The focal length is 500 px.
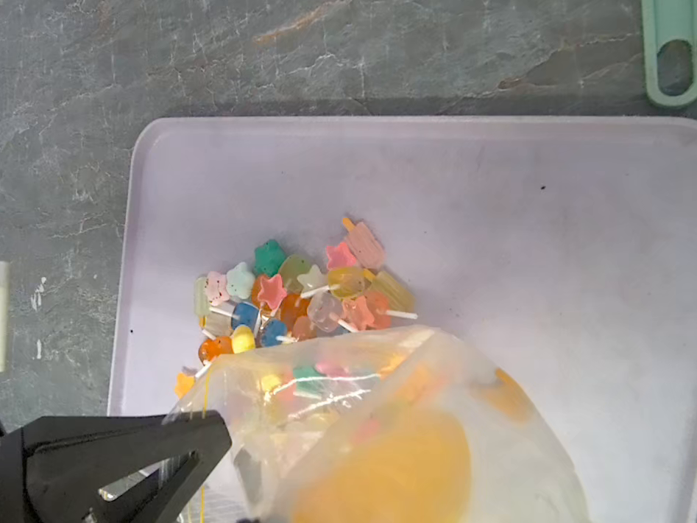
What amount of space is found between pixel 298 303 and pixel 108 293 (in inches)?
7.88

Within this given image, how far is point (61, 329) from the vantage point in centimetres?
44.1

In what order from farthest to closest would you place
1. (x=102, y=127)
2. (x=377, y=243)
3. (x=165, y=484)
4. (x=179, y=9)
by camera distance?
(x=102, y=127)
(x=179, y=9)
(x=377, y=243)
(x=165, y=484)

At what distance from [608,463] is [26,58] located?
1.916 feet

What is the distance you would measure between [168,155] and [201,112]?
41 millimetres

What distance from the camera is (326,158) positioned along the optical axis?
1.060 ft

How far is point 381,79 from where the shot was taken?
315mm

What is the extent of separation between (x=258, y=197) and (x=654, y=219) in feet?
0.710

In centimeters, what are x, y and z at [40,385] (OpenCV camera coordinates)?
(-31.7, 11.9, 45.4)

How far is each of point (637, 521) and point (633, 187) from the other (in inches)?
5.69

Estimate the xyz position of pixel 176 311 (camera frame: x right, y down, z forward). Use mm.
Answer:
(-139, 37, 376)

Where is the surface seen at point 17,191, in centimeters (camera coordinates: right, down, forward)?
(-35.7, -7.1, 47.6)

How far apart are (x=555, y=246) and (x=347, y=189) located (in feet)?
0.386

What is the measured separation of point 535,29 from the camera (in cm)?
28.3

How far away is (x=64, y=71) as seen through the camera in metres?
0.445

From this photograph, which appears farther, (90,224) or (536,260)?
(90,224)

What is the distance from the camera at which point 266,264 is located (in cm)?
33.7

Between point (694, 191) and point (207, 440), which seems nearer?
point (207, 440)

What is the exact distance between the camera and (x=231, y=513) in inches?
7.60

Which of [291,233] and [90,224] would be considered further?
[90,224]

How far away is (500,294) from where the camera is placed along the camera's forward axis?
11.16 inches

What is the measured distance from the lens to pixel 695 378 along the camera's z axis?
251mm

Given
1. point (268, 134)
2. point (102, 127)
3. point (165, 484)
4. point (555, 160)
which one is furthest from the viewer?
point (102, 127)
